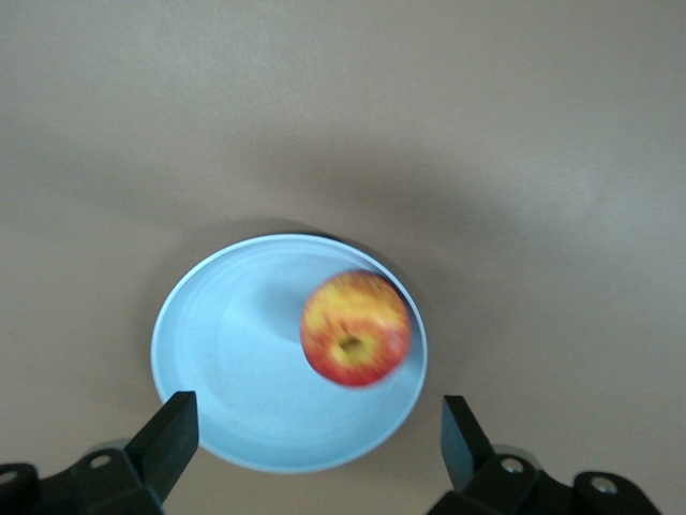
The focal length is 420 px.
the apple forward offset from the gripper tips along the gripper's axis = 10cm
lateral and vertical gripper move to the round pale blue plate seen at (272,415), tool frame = 5cm to the left; 8cm down
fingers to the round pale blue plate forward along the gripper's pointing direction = 17cm
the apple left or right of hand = right
